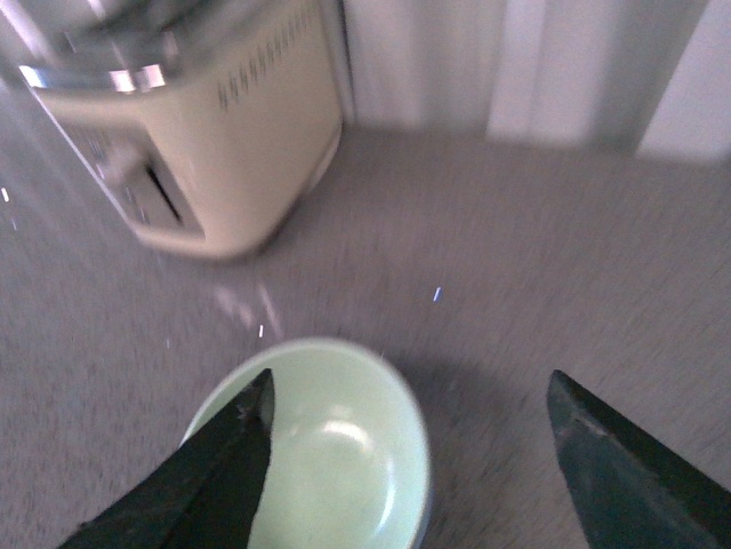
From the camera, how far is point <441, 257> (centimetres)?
about 37.3 centimetres

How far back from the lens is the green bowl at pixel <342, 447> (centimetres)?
about 27.3 centimetres

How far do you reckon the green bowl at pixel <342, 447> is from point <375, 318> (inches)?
about 4.1 inches

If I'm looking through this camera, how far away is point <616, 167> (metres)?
about 0.410 metres

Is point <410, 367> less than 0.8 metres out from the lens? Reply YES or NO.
YES

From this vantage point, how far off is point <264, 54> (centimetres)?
about 33.5 centimetres

